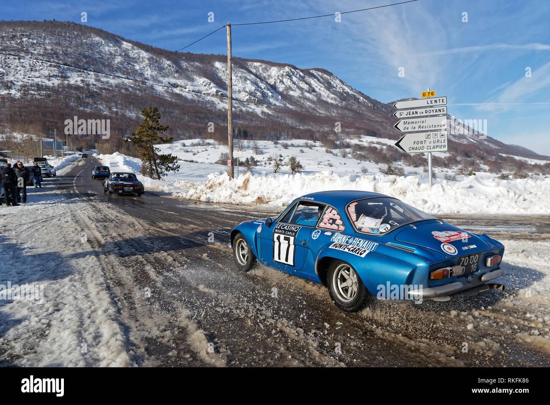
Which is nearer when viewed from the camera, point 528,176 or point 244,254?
point 244,254

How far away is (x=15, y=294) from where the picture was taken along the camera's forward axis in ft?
13.6

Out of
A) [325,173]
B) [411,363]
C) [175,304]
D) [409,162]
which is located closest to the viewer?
[411,363]

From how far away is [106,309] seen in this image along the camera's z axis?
147 inches

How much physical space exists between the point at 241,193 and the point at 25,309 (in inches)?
508

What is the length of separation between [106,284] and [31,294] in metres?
0.87

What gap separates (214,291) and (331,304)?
1586 millimetres

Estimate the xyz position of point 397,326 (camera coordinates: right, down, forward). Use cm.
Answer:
(129, 130, 334)

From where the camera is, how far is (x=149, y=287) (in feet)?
14.8

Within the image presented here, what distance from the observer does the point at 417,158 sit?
67.6 metres

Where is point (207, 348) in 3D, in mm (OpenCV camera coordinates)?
(-622, 1339, 2912)

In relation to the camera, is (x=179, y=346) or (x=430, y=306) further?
(x=430, y=306)

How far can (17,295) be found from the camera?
4.10 m

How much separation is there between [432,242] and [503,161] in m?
83.1

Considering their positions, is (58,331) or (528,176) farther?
(528,176)

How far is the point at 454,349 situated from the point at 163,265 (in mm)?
4427

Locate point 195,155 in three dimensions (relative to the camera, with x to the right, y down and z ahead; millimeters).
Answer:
(-17061, -10001, 68000)

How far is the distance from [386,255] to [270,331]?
1.40 metres

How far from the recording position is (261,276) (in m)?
5.00

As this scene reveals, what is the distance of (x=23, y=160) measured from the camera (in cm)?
6919

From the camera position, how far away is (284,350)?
9.48 feet

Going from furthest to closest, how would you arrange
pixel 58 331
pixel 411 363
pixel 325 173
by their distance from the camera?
pixel 325 173
pixel 58 331
pixel 411 363

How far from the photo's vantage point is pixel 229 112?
19.5m
